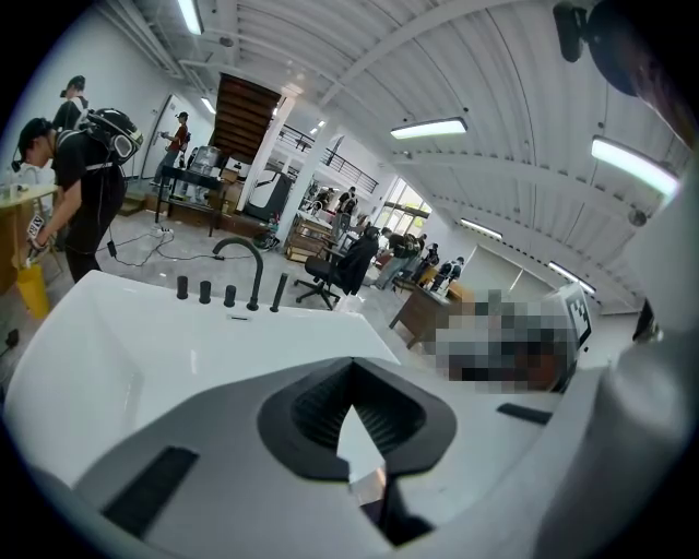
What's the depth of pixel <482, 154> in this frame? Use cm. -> 152.0 cm or so.
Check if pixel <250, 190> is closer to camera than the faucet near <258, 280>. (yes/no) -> no
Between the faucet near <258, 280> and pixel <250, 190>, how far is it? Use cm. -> They're about 274.9 cm apart.
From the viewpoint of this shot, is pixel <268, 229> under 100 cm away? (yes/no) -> no
